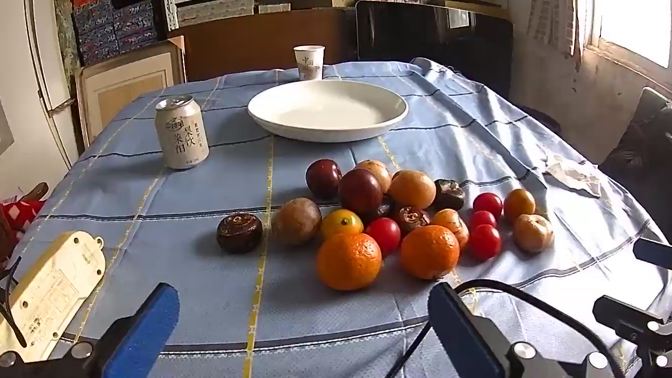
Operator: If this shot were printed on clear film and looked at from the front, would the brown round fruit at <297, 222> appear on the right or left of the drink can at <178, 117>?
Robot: right
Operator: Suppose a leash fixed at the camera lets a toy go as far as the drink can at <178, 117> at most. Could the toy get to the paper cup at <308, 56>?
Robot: no
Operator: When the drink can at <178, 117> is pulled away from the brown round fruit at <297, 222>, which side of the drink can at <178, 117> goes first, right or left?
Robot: left
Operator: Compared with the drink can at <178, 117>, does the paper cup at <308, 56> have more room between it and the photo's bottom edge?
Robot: yes
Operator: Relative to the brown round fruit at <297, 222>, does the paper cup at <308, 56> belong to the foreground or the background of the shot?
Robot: the background
